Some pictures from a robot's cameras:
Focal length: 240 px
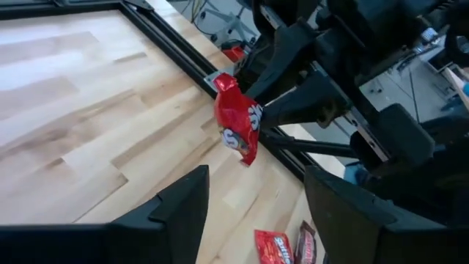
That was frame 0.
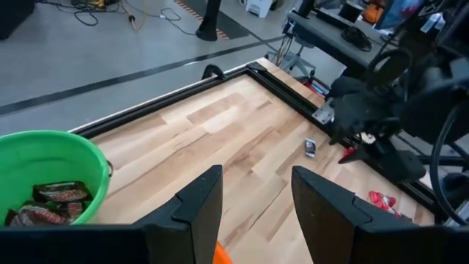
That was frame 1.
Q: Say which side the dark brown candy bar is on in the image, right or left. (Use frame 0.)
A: right
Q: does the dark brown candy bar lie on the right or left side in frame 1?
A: left
